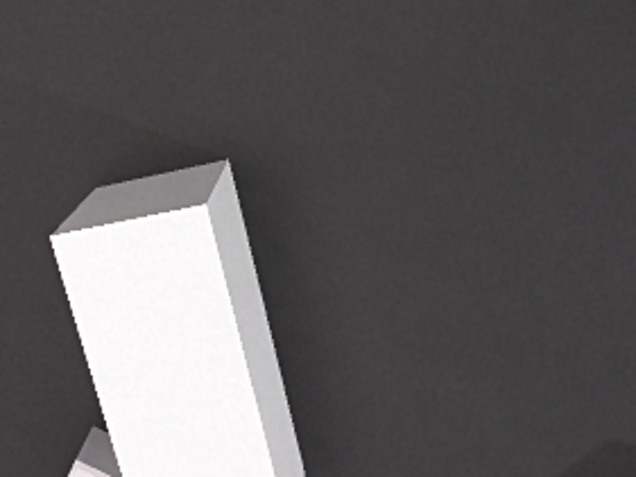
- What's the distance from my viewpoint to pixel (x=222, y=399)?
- Roughly 8.6 in from the viewpoint.
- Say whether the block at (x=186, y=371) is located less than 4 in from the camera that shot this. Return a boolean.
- false
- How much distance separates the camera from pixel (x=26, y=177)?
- Depth: 9.7 in.
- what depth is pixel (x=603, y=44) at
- Depth: 9.2 in.
